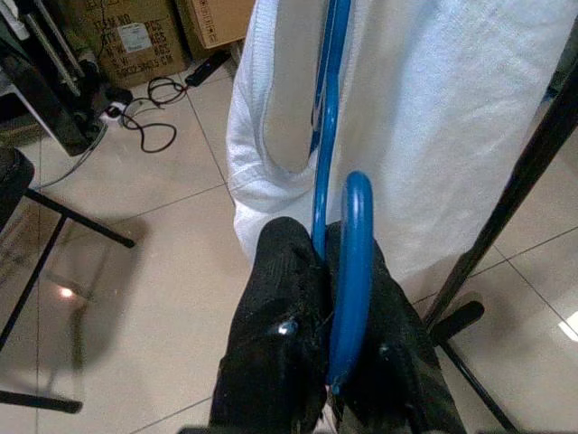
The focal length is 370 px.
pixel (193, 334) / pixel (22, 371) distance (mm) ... 441
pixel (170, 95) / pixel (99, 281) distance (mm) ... 845
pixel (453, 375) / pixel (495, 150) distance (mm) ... 742
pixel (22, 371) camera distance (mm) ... 901
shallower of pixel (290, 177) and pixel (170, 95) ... pixel (290, 177)
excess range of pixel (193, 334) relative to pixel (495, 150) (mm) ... 712
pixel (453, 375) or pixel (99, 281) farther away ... pixel (99, 281)
